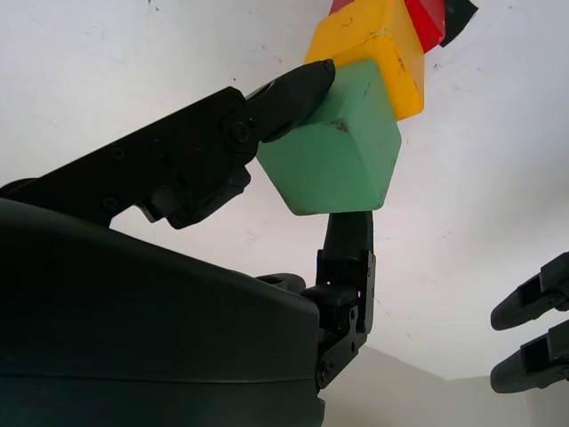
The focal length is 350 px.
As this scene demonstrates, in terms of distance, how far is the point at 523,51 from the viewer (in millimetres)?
230

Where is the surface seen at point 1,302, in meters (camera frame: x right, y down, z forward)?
(-0.037, 0.011, 0.044)

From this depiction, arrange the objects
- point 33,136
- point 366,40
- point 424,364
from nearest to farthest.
point 366,40
point 33,136
point 424,364

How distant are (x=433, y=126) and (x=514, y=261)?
0.222m

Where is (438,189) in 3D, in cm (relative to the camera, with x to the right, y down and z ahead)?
(14.9, -2.6, 35.3)

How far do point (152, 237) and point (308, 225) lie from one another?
295 millimetres

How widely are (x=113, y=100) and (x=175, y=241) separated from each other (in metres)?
0.285

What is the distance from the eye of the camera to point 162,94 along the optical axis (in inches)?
13.08

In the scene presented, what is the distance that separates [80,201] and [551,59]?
0.938 ft

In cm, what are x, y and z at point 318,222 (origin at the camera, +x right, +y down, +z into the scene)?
(3.4, 1.1, 44.8)

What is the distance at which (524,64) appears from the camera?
23.6 centimetres

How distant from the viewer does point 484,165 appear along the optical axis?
1.021 feet

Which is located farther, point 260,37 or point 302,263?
point 302,263

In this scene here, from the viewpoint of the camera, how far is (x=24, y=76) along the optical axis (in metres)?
0.352

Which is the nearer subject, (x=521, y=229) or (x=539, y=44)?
(x=539, y=44)

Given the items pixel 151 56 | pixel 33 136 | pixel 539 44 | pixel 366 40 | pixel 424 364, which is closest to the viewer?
pixel 366 40

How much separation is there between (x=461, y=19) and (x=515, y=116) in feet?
0.302

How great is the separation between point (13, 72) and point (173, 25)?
0.203m

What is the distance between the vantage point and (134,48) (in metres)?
0.298

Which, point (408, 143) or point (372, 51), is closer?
point (372, 51)

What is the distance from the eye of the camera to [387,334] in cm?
70.1

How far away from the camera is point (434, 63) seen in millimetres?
253

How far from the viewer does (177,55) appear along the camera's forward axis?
29.4cm
